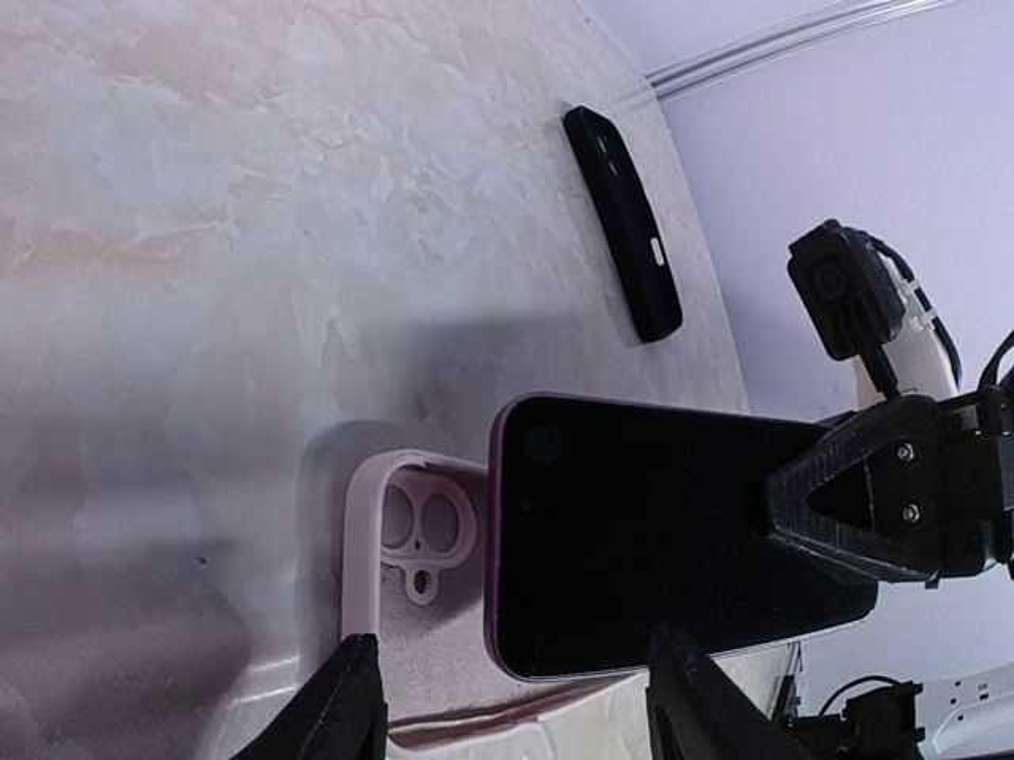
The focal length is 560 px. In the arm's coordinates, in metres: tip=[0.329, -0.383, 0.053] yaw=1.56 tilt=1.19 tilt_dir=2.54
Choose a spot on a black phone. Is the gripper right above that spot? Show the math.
Black phone: at (628, 507)
Going straight down, the gripper lands at: (357, 646)
Gap right in the image: about 0.043 m
Gap up in the image: about 0.033 m
Image right, in the arm's axes = (cos(yaw), sin(yaw)) = (cos(1.56), sin(1.56)) = (0.011, 1.000)
Image up, in the arm's axes = (-sin(yaw), cos(yaw)) = (-1.000, 0.011)
Move = gap right * image right + gap up * image up = 0.043 * (0.011, 1.000) + 0.033 * (-1.000, 0.011) = (-0.033, 0.043) m
New position = tip + move = (0.329, -0.383) + (-0.033, 0.043) = (0.296, -0.340) m
Length of the move = sqrt((-0.033)^2 + 0.043^2) = 0.054 m
Lined up (within 0.02 m)? 0.054 >= 0.02, so no
